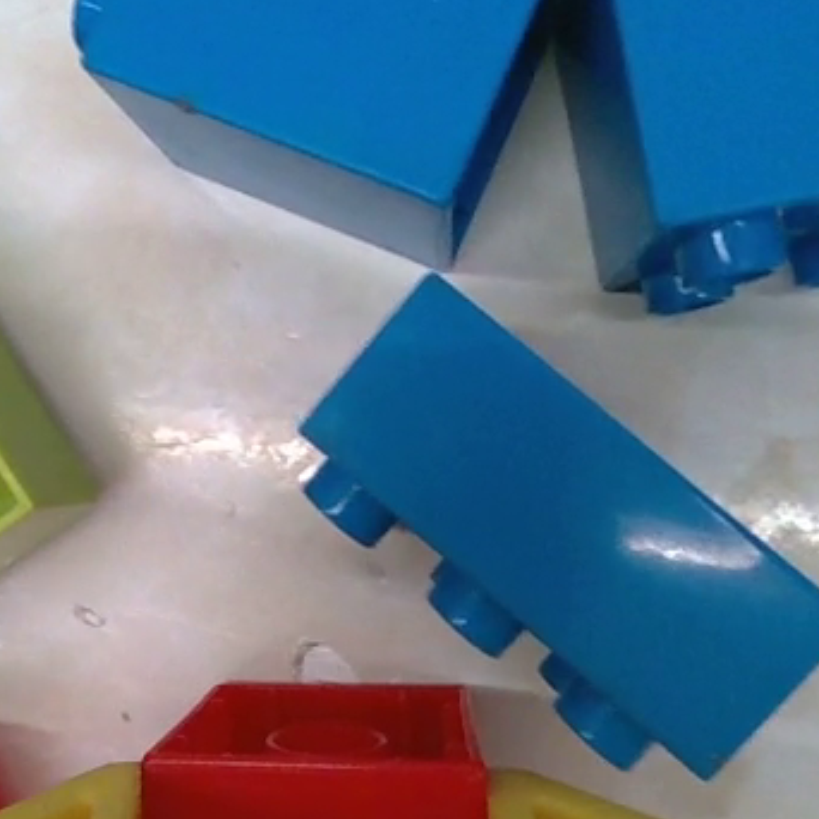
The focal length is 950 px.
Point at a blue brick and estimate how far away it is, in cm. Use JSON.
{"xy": [678, 628], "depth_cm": 8.1}
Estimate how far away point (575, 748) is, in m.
0.11
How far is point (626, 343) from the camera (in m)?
0.11
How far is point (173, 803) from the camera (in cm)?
8.5
